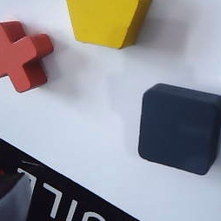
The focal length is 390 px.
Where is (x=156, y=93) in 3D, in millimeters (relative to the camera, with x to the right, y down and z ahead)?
(18, -7, 159)

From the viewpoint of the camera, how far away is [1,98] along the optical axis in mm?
218

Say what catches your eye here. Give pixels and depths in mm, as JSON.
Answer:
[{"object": "cube", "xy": [180, 128], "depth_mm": 158}]

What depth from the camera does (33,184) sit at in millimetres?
286

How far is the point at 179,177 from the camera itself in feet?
0.60

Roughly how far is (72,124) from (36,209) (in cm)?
11.7

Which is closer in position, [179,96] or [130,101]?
[179,96]

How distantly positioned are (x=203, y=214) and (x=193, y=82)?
6.3 centimetres

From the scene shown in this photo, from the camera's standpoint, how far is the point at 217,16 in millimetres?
152

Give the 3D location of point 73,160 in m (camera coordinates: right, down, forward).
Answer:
(-0.019, 0.026, 0.208)

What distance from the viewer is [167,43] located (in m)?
0.17

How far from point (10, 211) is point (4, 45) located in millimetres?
104

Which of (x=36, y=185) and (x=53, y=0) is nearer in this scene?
(x=53, y=0)

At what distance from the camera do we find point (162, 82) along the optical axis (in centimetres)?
17.1

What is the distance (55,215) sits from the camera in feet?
0.94

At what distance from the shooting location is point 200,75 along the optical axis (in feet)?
0.53

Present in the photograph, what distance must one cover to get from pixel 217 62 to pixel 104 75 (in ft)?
0.18

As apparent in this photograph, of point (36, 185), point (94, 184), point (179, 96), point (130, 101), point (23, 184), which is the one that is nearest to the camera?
point (23, 184)
